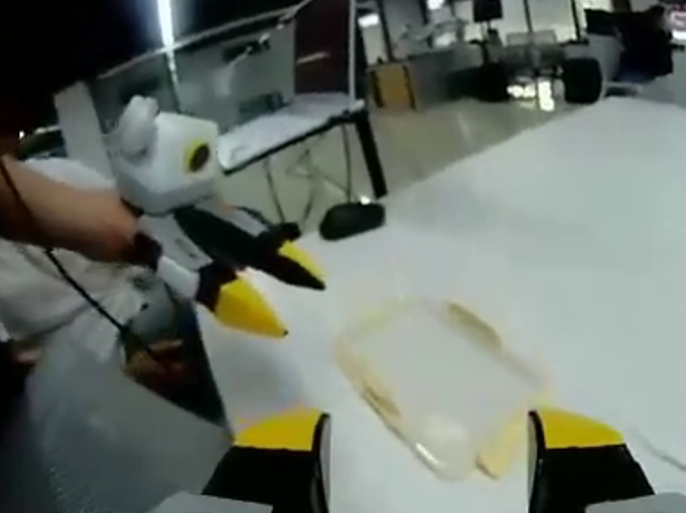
What is the true 3D distance from the point at (x=334, y=408) to the point at (x=246, y=58)? Answer: ~234.5 inches.
Compute the depth of the point at (x=562, y=169) in camera coordinates. Answer: ~21.3 inches.
How far back from the lens is the point at (x=591, y=269)? Answer: ~12.9 inches.
depth from camera for the point at (x=246, y=58) Answer: ~202.6 inches.
